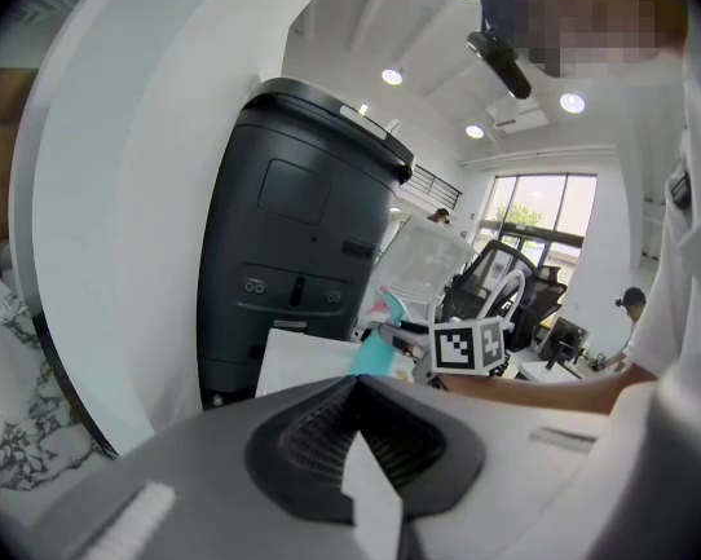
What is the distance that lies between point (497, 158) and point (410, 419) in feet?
22.795

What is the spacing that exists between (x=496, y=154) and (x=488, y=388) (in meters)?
6.940

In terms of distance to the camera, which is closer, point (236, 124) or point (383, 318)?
point (236, 124)

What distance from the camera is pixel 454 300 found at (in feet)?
3.278

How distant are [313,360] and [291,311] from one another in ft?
0.685

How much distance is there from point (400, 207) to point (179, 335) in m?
6.324

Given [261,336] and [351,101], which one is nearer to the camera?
[261,336]

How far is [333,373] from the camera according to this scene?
1.160ft

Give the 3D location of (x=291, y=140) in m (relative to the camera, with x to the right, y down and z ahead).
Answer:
(-0.136, -0.322, 0.382)

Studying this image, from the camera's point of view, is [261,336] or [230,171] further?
[261,336]

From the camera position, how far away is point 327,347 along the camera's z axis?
41.7cm

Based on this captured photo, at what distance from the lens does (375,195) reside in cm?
54.0

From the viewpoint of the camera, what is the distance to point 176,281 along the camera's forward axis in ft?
0.918

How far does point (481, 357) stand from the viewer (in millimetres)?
191

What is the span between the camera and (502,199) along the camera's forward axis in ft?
15.618

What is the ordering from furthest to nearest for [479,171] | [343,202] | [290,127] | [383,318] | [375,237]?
1. [479,171]
2. [383,318]
3. [375,237]
4. [343,202]
5. [290,127]

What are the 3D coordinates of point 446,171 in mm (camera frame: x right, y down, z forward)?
(3167, -3610, 5536)

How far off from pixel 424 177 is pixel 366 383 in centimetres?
675.7

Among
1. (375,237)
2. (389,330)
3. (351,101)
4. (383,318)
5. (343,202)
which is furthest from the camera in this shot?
(351,101)

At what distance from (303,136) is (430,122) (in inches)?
262.89

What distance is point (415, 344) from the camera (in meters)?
0.275

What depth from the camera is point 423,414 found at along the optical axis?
0.064 m

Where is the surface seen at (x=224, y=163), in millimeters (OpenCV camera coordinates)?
(-293, -271, 367)
